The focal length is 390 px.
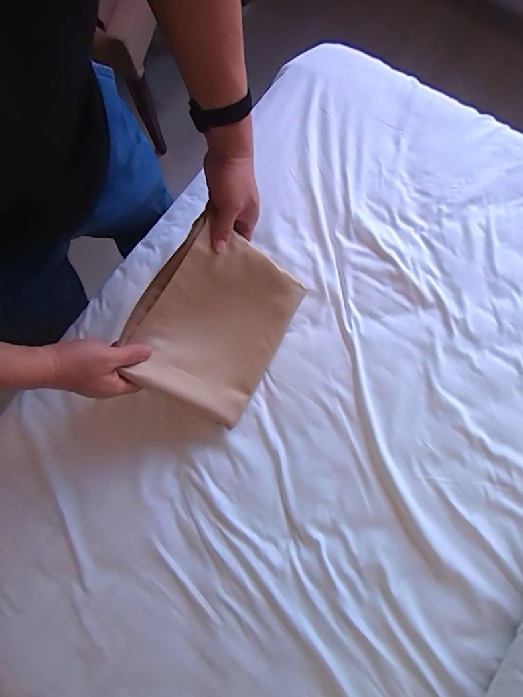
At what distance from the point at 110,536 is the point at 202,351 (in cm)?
33.3

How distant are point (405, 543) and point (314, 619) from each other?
18.1 centimetres

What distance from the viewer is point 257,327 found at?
0.63 metres

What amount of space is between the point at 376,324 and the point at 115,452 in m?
0.50

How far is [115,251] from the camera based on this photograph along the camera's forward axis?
3.357 ft

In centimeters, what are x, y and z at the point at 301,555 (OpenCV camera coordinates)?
(6.3, 32.6, 62.3)

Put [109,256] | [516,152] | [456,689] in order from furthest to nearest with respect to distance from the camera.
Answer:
[109,256] → [516,152] → [456,689]

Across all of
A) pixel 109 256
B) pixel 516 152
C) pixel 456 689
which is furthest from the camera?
pixel 109 256

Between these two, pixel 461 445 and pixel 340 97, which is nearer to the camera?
pixel 461 445

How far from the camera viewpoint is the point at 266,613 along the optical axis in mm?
603

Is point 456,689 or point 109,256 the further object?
point 109,256

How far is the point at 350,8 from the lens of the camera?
156.7 centimetres

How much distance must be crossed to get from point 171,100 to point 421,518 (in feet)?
5.28

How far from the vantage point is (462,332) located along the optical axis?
2.243 feet

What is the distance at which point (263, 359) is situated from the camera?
25.48 inches

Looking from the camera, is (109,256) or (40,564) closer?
(40,564)

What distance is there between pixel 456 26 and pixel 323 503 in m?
1.84

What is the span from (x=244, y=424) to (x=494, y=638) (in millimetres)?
489

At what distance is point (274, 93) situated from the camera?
0.77m

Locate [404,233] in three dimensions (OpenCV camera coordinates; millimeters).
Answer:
(263, -211, 721)

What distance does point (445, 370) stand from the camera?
26.58 inches

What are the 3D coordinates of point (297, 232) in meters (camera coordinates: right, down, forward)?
(0.065, -0.215, 0.719)

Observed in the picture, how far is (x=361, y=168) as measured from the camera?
74.3cm
